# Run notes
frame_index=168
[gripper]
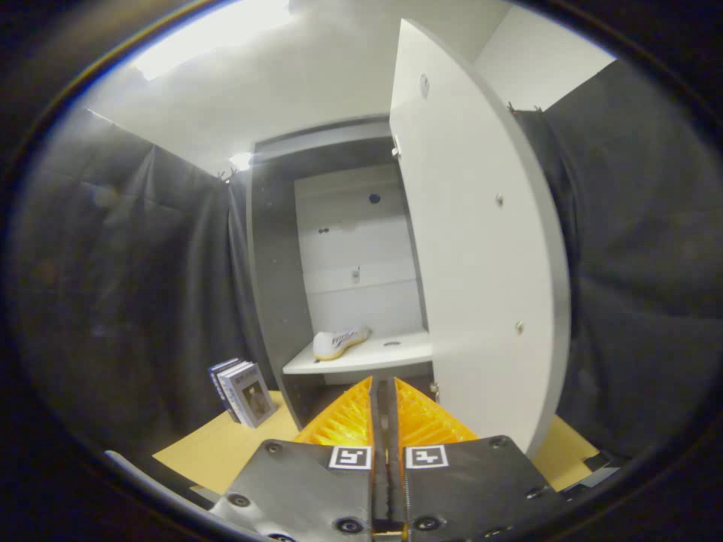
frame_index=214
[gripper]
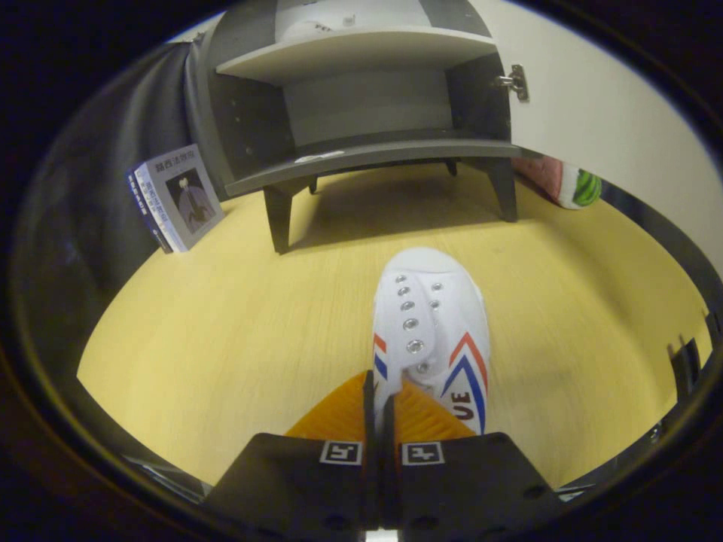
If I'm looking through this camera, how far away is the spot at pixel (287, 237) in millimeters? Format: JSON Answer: {"estimate_mm": 296}
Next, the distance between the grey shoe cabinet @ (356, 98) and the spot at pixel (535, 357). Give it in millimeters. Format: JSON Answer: {"estimate_mm": 493}
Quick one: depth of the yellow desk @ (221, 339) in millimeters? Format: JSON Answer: {"estimate_mm": 197}
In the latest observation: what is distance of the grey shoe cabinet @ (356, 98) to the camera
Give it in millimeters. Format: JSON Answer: {"estimate_mm": 337}
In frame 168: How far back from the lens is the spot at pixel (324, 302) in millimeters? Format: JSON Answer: {"estimate_mm": 566}
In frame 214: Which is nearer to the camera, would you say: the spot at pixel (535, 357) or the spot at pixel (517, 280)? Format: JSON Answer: {"estimate": "spot at pixel (535, 357)"}
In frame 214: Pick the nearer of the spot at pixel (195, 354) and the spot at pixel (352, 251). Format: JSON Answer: {"estimate": "spot at pixel (195, 354)"}
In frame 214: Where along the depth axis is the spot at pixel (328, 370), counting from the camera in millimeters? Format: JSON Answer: {"estimate_mm": 163}
